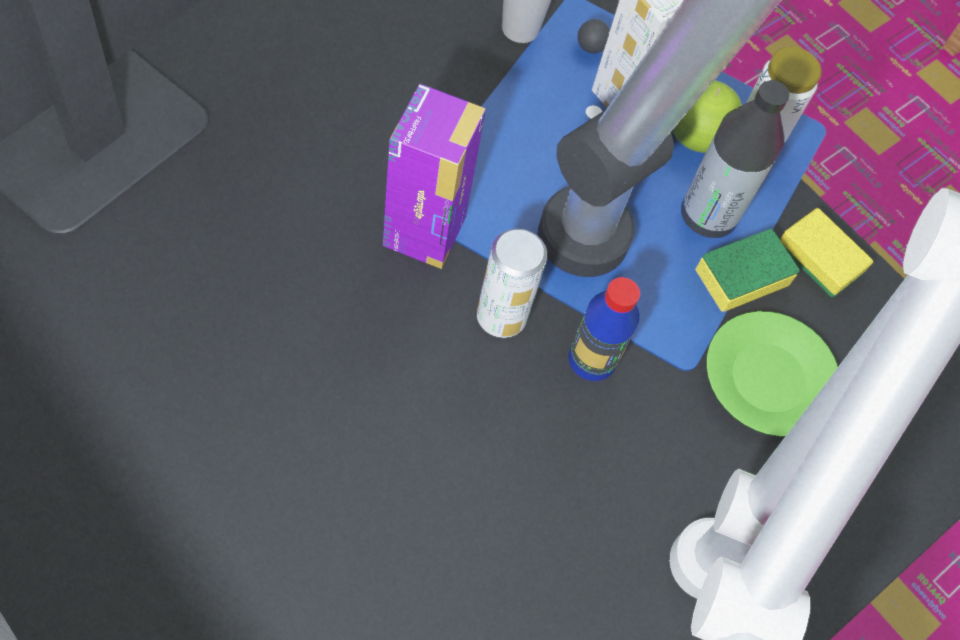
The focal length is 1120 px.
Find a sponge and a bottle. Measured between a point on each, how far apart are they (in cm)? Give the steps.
Sponge: at (825, 252), depth ≈ 121.3 cm
Bottle: at (736, 163), depth ≈ 111.7 cm
Offset in the image plane ≈ 14.5 cm
Depth offset = 121.3 − 111.7 = 9.6 cm
Straight-line distance = √(offset in the image plane² + depth offset²) = √(14.5² + 9.6²) = 17.4 cm
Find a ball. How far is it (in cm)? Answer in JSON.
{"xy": [593, 36], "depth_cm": 130.6}
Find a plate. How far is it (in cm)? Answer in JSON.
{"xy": [768, 369], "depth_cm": 116.5}
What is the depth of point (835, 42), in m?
2.539
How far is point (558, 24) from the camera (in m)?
1.355
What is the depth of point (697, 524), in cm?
104.4
